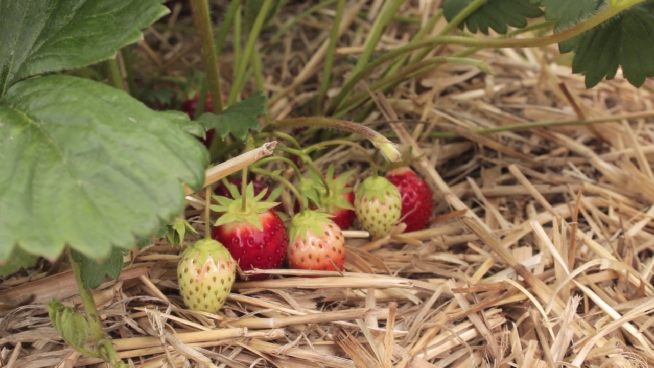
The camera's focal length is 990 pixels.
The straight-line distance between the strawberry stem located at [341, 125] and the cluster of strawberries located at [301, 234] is fifty-two millimetres.
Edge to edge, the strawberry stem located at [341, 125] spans four millimetres.
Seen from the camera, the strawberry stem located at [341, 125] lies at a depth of four hundred twenty-nine millimetres.
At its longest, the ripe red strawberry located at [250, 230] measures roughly forty-two millimetres.
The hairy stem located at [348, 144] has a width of two millimetres.
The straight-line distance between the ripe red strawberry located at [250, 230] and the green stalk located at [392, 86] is one hundred fifty-four millimetres.
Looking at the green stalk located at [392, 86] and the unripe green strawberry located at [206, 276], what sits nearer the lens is the unripe green strawberry.
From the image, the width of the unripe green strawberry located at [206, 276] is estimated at twenty-three millimetres.
